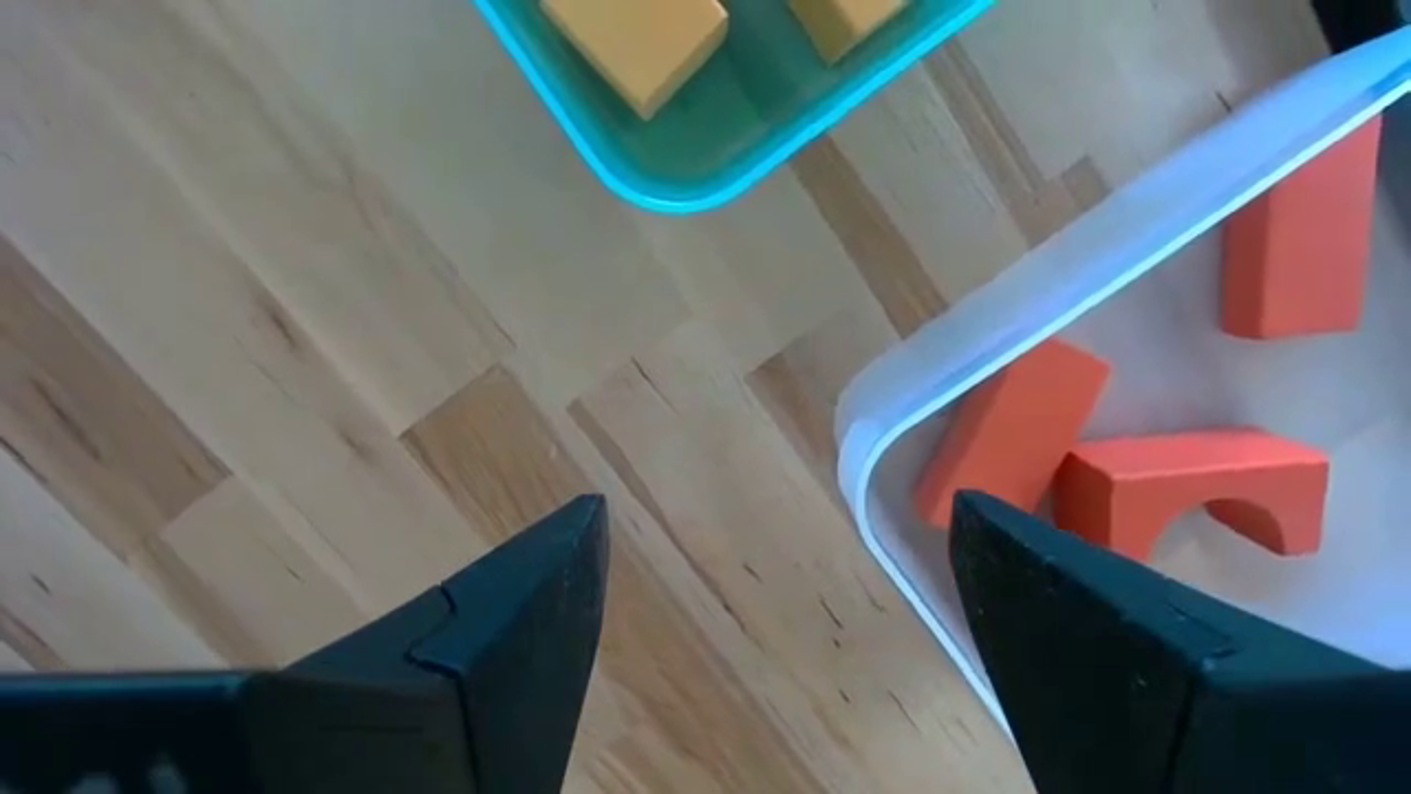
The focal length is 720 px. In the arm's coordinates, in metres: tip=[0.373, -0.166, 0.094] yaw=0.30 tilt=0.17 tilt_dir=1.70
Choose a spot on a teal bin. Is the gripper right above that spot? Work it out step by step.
Teal bin: pixel (761, 100)
Spot straight below the gripper: (743, 396)
Offset right in the image ~ 0.004 m
Offset up in the image ~ 0.080 m
Image right, in the arm's axes = (cos(yaw), sin(yaw)) = (cos(0.30), sin(0.30)) = (0.955, 0.296)
Image up, in the arm's axes = (-sin(yaw), cos(yaw)) = (-0.296, 0.955)
Move = offset right * image right + offset up * image up = 0.004 * (0.955, 0.296) + 0.080 * (-0.296, 0.955) = (-0.020, 0.078) m
Target = tip + move = (0.373, -0.166) + (-0.020, 0.078) = (0.353, -0.088) m
Distance to move = sqrt((-0.020)**2 + 0.078**2) = 0.081 m
Lined up (within 0.02 m)? 0.081 >= 0.02, so no
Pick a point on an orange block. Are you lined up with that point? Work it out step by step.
Orange block: pixel (1246, 473)
Spot straight below the gripper: (743, 396)
Offset right in the image ~ 0.134 m
Offset up in the image ~ -0.016 m
Image right, in the arm's axes = (cos(yaw), sin(yaw)) = (cos(0.30), sin(0.30)) = (0.955, 0.296)
Image up, in the arm's axes = (-sin(yaw), cos(yaw)) = (-0.296, 0.955)
Move = offset right * image right + offset up * image up = 0.134 * (0.955, 0.296) + (-0.016) * (-0.296, 0.955) = (0.133, 0.024) m
Target = tip + move = (0.373, -0.166) + (0.133, 0.024) = (0.506, -0.142) m
Distance to move = sqrt(0.133**2 + 0.024**2) = 0.135 m
Lined up (within 0.02 m)? 0.135 >= 0.02, so no
